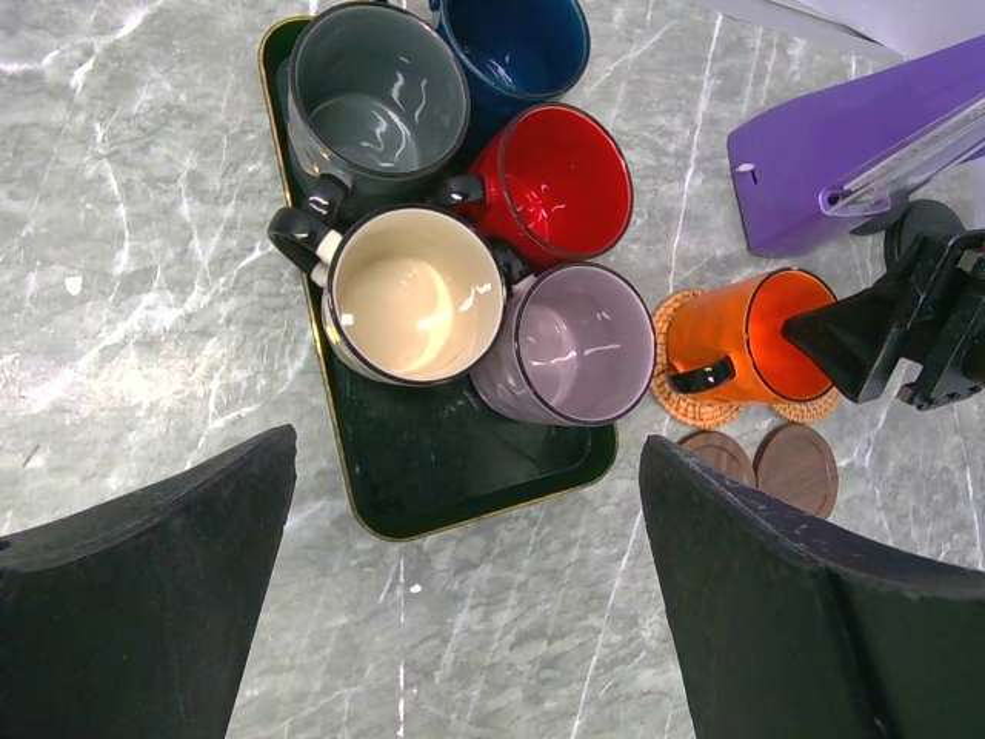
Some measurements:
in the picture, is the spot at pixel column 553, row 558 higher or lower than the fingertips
lower
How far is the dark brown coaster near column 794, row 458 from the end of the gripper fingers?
43 centimeters
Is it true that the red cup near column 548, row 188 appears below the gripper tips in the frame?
no
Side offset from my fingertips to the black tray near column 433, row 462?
left 3 centimeters
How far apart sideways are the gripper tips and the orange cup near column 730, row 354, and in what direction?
right 15 centimeters
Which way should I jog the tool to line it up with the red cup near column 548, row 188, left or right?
right
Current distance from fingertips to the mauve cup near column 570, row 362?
27 centimeters
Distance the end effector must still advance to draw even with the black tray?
12 centimeters
